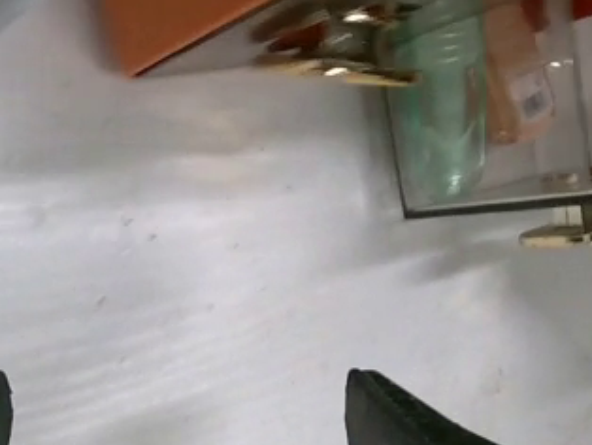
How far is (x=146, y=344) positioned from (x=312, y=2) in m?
0.089

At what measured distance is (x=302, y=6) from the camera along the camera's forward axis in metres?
0.141

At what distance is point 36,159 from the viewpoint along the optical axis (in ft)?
0.540

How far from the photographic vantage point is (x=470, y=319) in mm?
253

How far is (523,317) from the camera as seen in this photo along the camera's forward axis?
0.889ft

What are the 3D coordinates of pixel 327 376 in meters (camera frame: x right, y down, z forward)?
(0.009, 0.045, 0.213)

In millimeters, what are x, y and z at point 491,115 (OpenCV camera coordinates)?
(56, -30, 229)

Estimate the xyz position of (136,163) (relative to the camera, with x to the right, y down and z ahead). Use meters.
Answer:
(-0.039, -0.015, 0.181)

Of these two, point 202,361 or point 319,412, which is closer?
point 202,361

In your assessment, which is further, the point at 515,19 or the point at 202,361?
the point at 515,19

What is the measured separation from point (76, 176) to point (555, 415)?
20.1 cm

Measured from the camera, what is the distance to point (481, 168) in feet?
0.745

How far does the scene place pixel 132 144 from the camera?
0.591 feet

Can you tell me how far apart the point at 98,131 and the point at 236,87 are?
43mm

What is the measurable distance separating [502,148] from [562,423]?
0.378 feet

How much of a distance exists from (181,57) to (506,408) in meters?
0.172

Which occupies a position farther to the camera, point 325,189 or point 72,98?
point 325,189

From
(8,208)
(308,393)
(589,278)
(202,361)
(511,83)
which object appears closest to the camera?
(8,208)

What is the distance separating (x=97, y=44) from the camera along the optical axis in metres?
0.177

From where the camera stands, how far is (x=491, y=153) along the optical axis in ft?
0.753

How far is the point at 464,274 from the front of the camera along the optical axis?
9.96 inches

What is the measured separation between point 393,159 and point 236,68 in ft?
0.204

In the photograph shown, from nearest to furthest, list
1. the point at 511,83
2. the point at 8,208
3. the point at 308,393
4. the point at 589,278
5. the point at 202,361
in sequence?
the point at 8,208
the point at 202,361
the point at 308,393
the point at 511,83
the point at 589,278
